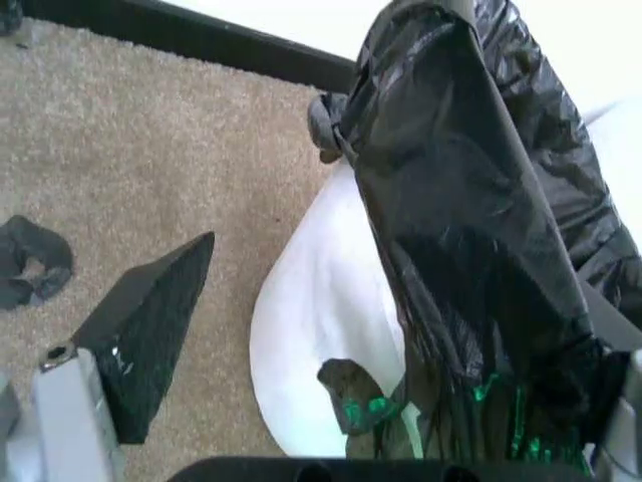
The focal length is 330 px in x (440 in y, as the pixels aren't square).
1. Is the point at (577, 252) less than 100 mm from the camera? (Y/N)
N.
2. Measure the straight-line distance from the point at (587, 371) to the point at (554, 109). (Unit: mm)
240
3. Is the point at (335, 33) nearer than 800 mm to the camera or not? (Y/N)
Y.
4. Check if the point at (554, 109) is closer to camera than the point at (123, 137). (Y/N)
Y.
5. Estimate the distance that separates the point at (123, 137) and the point at (577, 252). (Unit: mm)
459
6. What's the distance to the point at (99, 113) from the camera position (mm)?
356
